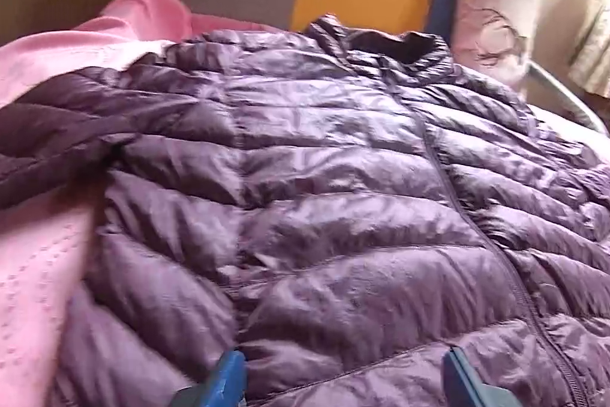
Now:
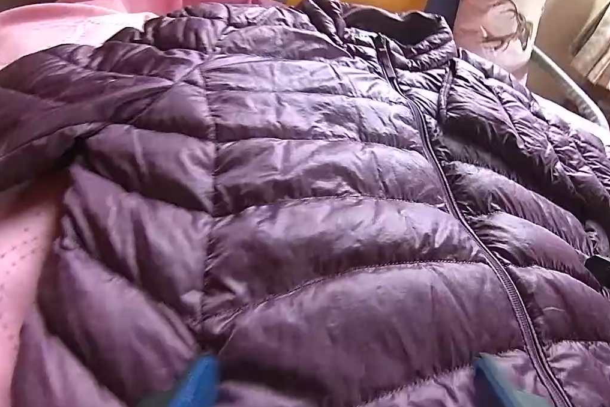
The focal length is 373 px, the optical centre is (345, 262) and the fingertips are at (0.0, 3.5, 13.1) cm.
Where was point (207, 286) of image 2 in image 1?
[242, 262]
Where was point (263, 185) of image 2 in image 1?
[286, 183]
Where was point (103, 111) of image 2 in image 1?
[136, 123]
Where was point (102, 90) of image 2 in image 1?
[134, 105]
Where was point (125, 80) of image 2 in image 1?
[155, 96]
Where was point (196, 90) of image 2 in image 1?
[220, 106]
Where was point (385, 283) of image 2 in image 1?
[397, 259]
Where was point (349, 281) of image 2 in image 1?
[366, 257]
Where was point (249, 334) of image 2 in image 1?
[281, 299]
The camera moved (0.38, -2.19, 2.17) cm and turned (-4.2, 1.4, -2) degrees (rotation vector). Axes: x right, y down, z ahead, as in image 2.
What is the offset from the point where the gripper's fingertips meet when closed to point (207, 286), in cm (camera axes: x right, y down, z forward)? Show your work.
Match in image 1: (242, 262)
Lens distortion: small
Corrected for the turn = (242, 262) rotated by (4.2, -1.4, 2) degrees = (232, 231)
Parallax in y = 231 - 286 = -55 px
Pixels from centre = 231 - 262 = -31 px
Depth = (focal length · move down - pixels from centre · move ahead) / parallax = (373 · (-2.19) - (-31) · 2.17) / (-55) = (-816.87 - (-67.27)) / (-55) = -749.6 / (-55) = 13.6 cm
Right of the camera ≈ -5.3 cm
Down from the camera ≈ 0.9 cm
Offset = (right, down, depth) - fingertips = (-5.3, 0.9, 13.6) - (0.0, 3.5, 13.1) = (-5.3, -2.6, 0.5) cm
Between the fingers? no
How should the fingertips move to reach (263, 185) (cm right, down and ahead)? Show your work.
Match in image 1: (286, 183)
Lens distortion: small
Corrected for the turn = (286, 183) rotated by (4.2, -1.4, 2) degrees = (279, 151)
Parallax in y = 151 - 185 = -34 px
Pixels from centre = 151 - 262 = -111 px
Depth = (focal length · move down - pixels from centre · move ahead) / parallax = (373 · (-2.19) - (-111) · 2.17) / (-34) = (-816.87 - (-240.87)) / (-34) = -576 / (-34) = 16.9 cm
Right of the camera = (x - centre x) · depth / focal length = (263 - 345) · 16.9 / 373 = -3.7 cm
Down from the camera = (y - centre y) · depth / focal length = (185 - 262) · 16.9 / 373 = -3.5 cm
Offset = (right, down, depth) - fingertips = (-3.7, -3.5, 16.9) - (0.0, 3.5, 13.1) = (-3.7, -7.0, 3.8) cm
Between the fingers? no
